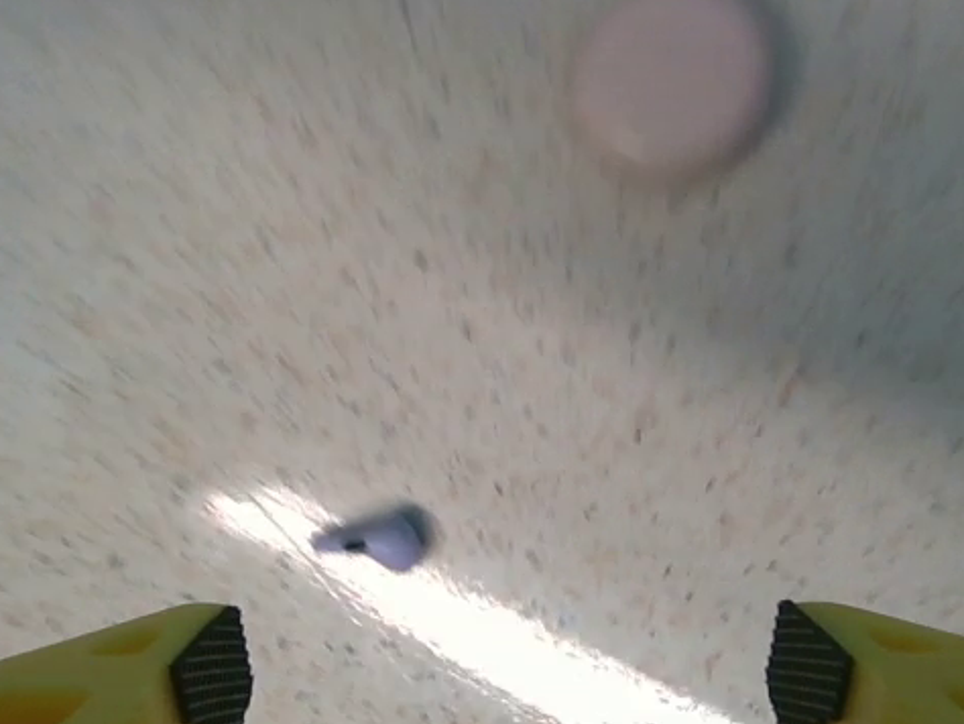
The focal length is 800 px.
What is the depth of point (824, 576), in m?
0.20
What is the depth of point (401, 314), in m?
0.23
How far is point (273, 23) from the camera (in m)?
0.24
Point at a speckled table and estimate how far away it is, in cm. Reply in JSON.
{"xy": [127, 157], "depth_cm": 25.0}
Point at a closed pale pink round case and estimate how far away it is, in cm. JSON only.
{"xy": [674, 76], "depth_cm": 18.9}
